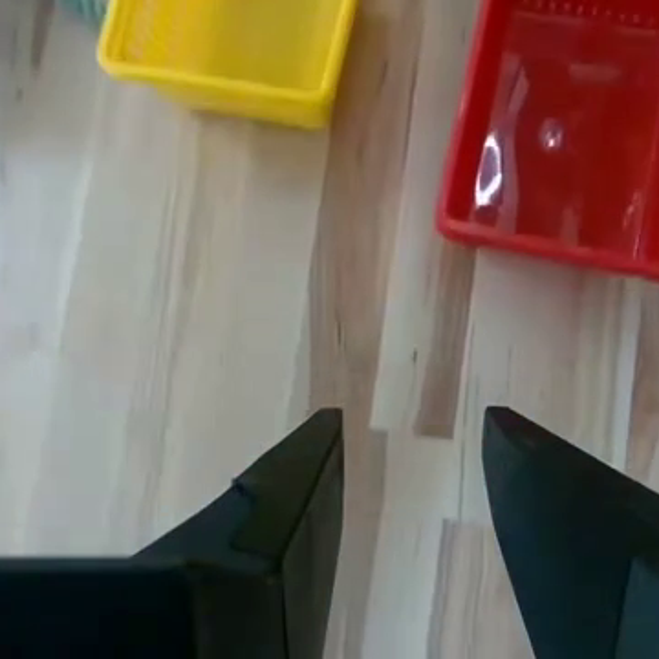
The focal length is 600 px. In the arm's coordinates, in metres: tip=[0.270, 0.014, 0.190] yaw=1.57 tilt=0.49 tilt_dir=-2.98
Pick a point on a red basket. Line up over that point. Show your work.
Red basket: at (603, 127)
Spot straight below the gripper: (421, 422)
Error right in the image ~ 0.101 m
Error up in the image ~ 0.158 m
Image right, in the arm's axes = (cos(yaw), sin(yaw)) = (cos(1.57), sin(1.57)) = (0.001, 1.000)
Image up, in the arm's axes = (-sin(yaw), cos(yaw)) = (-1.000, 0.001)
Move = error right * image right + error up * image up = 0.101 * (0.001, 1.000) + 0.158 * (-1.000, 0.001) = (-0.158, 0.101) m
Target = tip + move = (0.270, 0.014) + (-0.158, 0.101) = (0.112, 0.115) m
Length of the move = sqrt((-0.158)**2 + 0.101**2) = 0.188 m
Lined up already (within 0.02 m)? 0.188 >= 0.02, so no
